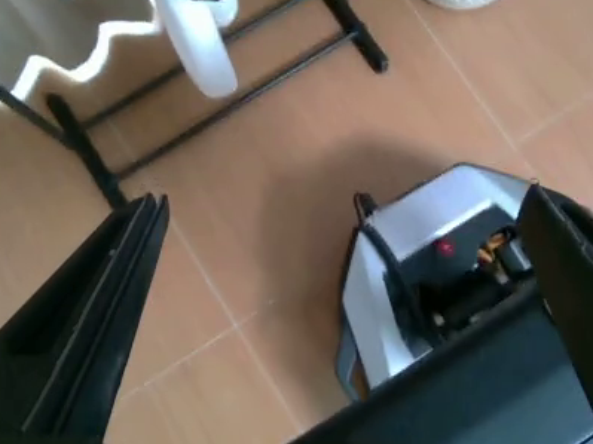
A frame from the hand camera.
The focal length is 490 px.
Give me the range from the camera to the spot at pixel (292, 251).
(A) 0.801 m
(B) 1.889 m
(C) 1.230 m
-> C
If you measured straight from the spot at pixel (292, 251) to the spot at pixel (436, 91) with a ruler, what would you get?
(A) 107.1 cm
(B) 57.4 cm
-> B
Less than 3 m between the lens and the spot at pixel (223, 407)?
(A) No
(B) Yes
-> B
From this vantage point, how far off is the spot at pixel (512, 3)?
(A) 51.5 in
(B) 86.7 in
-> A
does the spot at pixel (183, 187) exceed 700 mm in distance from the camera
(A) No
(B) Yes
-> B
